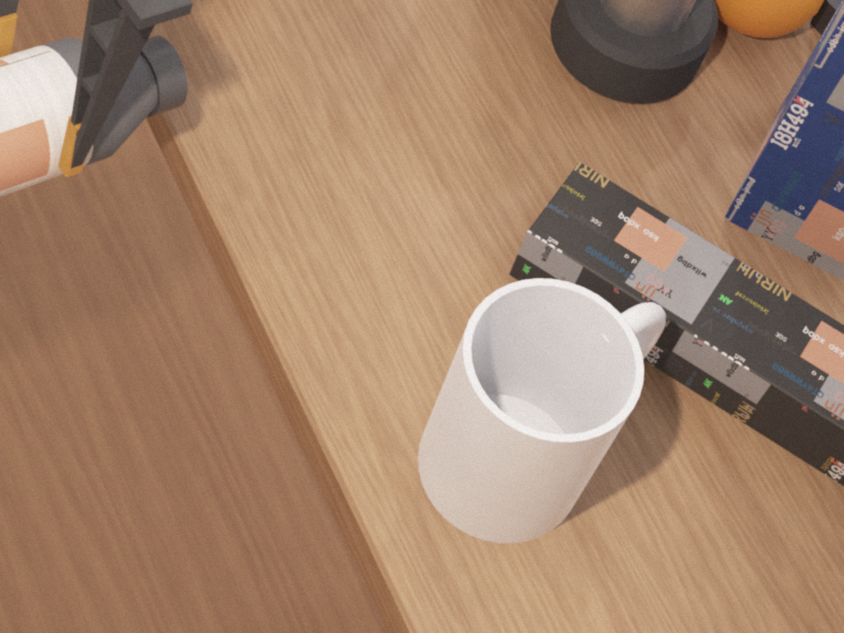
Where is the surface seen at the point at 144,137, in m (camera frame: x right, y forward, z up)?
(-0.259, 1.711, 0.167)

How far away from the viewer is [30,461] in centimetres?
152.9

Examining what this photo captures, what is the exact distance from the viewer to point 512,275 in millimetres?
820

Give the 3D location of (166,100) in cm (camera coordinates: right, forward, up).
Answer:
(-10.1, 72.8, 8.6)

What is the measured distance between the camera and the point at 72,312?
1605 mm

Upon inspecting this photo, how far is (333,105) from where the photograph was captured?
0.851 meters

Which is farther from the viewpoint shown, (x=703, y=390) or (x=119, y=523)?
(x=119, y=523)

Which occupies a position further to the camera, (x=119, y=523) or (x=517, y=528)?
(x=119, y=523)

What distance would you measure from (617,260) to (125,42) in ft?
0.853

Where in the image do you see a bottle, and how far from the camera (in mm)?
(50, 103), 685 mm

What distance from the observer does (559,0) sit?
881 millimetres

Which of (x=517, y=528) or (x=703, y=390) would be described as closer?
(x=517, y=528)

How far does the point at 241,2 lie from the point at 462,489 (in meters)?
0.280

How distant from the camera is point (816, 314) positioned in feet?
2.608

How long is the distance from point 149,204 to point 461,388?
3.367 ft

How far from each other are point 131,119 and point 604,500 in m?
0.252

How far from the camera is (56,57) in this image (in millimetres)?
695

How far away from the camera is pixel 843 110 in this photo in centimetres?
77.1
